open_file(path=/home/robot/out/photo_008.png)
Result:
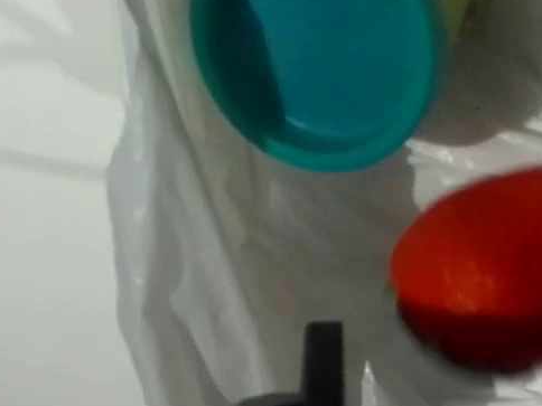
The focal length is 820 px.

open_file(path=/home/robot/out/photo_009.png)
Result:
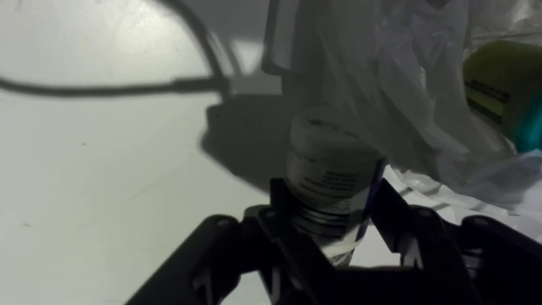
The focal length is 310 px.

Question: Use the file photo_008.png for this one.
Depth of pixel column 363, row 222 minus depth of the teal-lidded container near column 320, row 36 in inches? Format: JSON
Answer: {"value_in": 1.7}

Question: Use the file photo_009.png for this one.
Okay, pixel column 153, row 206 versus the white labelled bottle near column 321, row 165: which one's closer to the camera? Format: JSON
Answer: {"value": "white labelled bottle near column 321, row 165"}

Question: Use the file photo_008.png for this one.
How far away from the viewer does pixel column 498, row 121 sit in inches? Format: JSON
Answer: {"value_in": 7.7}

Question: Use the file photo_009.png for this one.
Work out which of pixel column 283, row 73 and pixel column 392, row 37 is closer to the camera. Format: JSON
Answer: {"value": "pixel column 392, row 37"}

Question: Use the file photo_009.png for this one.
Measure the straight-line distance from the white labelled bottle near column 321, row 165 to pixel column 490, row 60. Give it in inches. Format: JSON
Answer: {"value_in": 3.8}

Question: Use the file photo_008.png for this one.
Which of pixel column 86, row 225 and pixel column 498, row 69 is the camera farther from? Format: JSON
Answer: {"value": "pixel column 86, row 225"}

